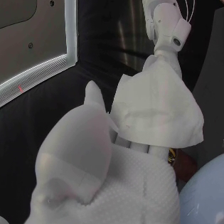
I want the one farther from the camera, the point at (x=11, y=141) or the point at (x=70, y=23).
The point at (x=70, y=23).
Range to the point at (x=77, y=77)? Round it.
135 cm.
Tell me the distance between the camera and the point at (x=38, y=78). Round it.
110 cm.
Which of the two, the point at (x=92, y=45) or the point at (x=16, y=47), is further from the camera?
The point at (x=92, y=45).
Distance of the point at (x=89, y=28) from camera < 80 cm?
Nope.
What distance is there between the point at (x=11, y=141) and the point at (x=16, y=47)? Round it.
88 cm.
